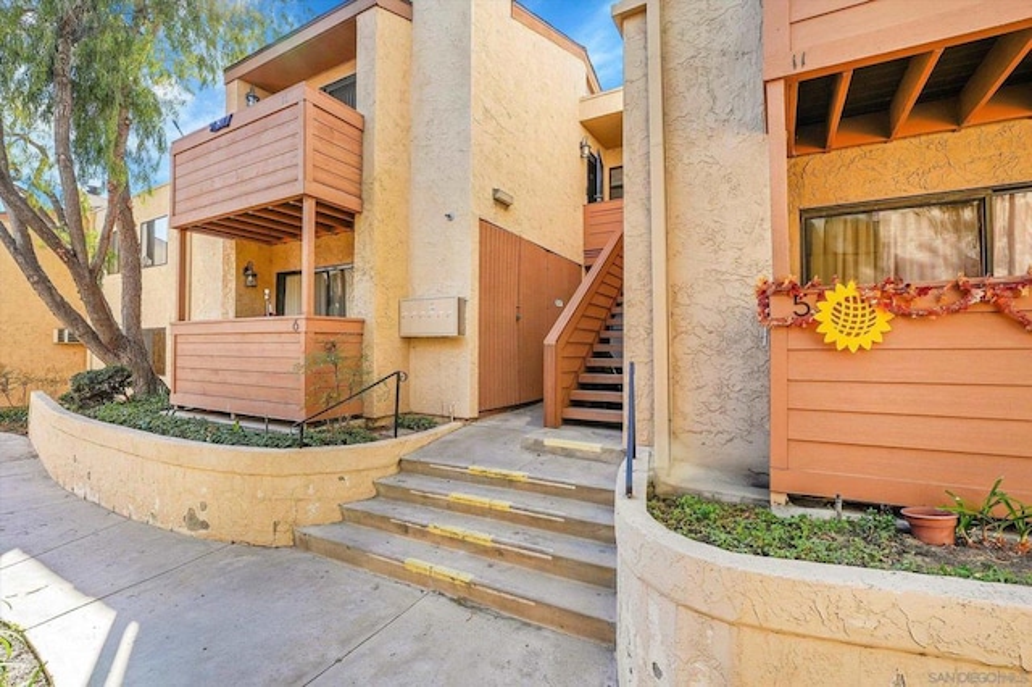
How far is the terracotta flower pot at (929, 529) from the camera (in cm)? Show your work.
Edge pixels: (903, 518), (958, 518)
True span ≈ 27.7 cm
Apparent span = 958 - 903 = 55 px
Focal length ≈ 470 px
Distance from the camera = focal length × true span / apparent span = 470 × 27.7 / 55 = 236.7 cm
